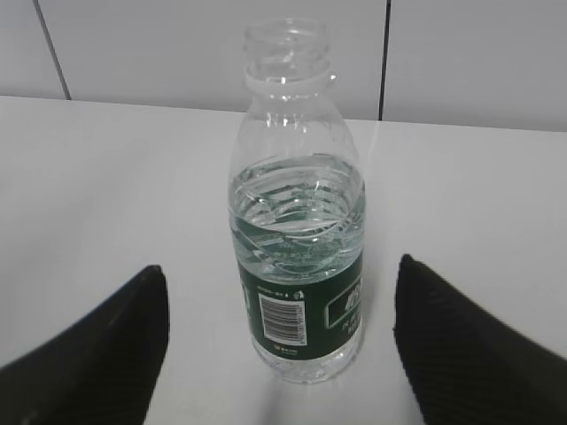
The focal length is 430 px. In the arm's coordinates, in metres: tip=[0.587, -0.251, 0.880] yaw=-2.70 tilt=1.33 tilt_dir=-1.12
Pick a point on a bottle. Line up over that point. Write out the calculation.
Bottle: pixel (296, 266)
Where the gripper would land: below the picture
Offset right in the picture ≈ 0.006 m
Offset up in the picture ≈ 0.043 m
Picture right, in the arm's axes = (cos(yaw), sin(yaw)) = (cos(-2.70), sin(-2.70)) = (-0.904, -0.427)
Picture up, in the arm's axes = (-sin(yaw), cos(yaw)) = (0.427, -0.904)
Move = offset right × picture right + offset up × picture up = 0.006 × (-0.904, -0.427) + 0.043 × (0.427, -0.904) = (0.013, -0.041) m
Target = tip + move = (0.587, -0.251) + (0.013, -0.041) = (0.600, -0.292) m
Distance to move = √(0.013² + (-0.041)²) = 0.043 m
Lined up before the move (within 0.02 m)? 0.043 ≥ 0.02, so no
